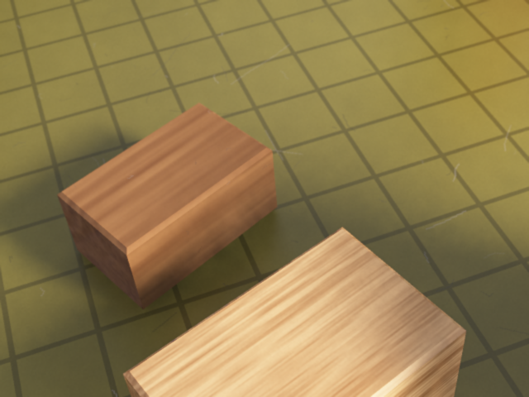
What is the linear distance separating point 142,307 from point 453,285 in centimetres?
9.7

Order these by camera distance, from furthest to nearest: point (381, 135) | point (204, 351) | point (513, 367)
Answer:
point (381, 135) > point (513, 367) > point (204, 351)

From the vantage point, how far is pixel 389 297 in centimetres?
19.3

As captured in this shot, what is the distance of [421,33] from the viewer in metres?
0.34

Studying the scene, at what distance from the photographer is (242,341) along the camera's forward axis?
0.616 feet

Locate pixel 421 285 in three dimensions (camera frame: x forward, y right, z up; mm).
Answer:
(255, 49, -27)

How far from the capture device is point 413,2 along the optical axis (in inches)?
14.22

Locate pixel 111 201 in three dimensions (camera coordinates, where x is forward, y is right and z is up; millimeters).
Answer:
(249, -46, -1)

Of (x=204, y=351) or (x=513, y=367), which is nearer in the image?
(x=204, y=351)

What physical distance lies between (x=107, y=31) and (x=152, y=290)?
0.505 feet

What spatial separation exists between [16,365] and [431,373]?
0.13 meters

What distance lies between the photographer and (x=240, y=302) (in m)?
0.20

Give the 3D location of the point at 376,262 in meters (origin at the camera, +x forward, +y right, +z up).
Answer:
(0.201, 0.027, -0.016)

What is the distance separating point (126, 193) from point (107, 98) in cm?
9.1

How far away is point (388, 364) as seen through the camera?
181 millimetres

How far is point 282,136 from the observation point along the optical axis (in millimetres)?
307

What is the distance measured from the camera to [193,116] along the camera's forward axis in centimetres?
27.4

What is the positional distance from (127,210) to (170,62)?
4.53 inches

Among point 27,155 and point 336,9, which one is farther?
point 336,9

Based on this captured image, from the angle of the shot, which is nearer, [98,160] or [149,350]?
[149,350]

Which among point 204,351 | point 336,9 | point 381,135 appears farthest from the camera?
point 336,9

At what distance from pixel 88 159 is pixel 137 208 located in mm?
68

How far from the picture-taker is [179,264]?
256 mm
